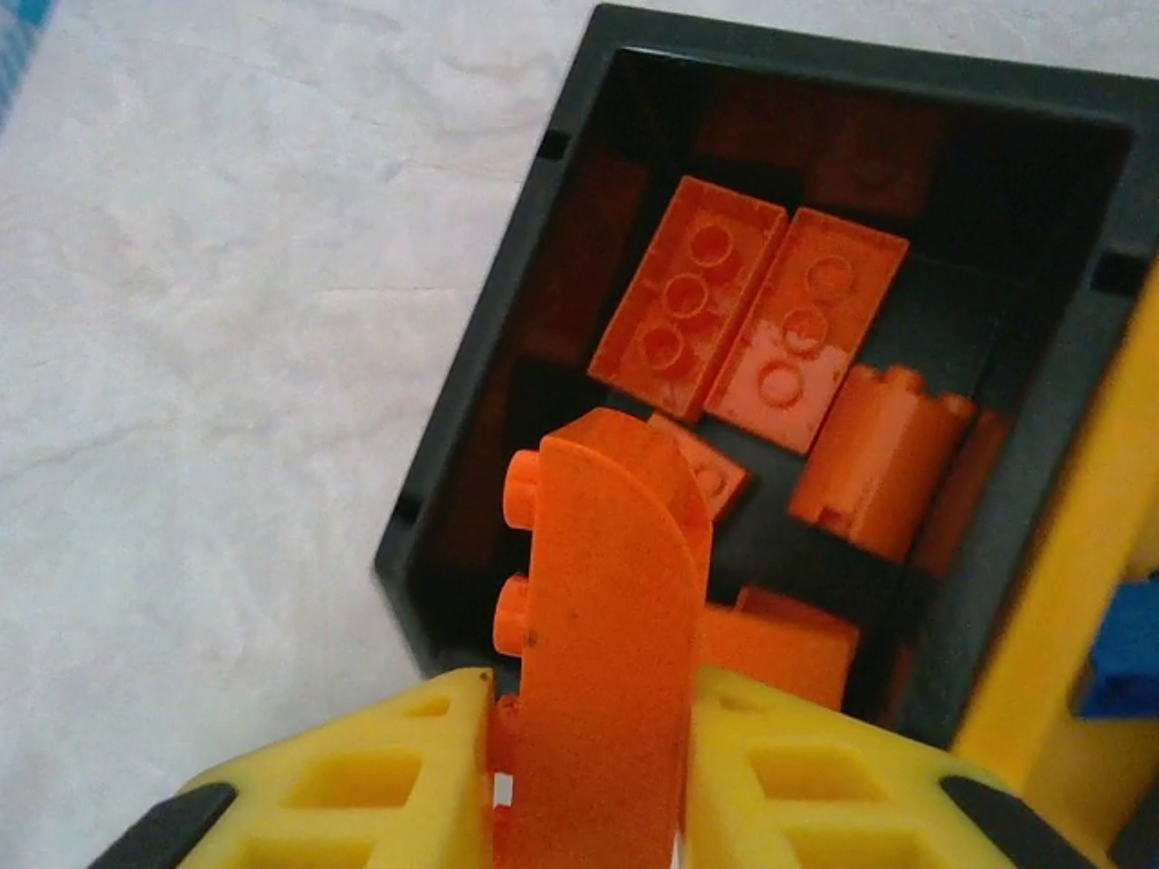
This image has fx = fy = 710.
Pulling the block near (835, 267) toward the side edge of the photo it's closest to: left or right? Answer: right
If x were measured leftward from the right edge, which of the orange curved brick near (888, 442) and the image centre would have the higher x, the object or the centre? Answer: the centre
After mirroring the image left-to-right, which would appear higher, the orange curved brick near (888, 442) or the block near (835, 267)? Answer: the block
